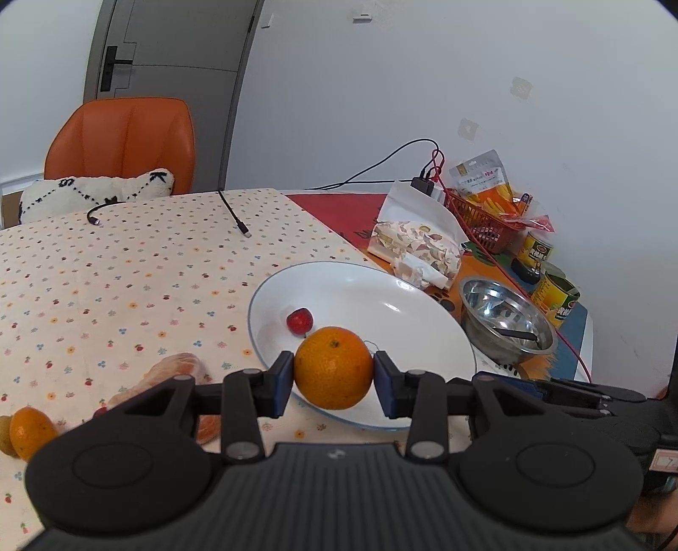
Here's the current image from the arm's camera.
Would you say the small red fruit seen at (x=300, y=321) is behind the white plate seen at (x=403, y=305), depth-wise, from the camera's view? Nope.
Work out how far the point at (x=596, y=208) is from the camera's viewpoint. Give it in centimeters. About 55.1 cm.
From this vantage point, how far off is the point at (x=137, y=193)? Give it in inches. About 25.9 in.
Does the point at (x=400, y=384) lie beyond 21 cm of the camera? Nope.
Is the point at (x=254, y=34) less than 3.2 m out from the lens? Yep.
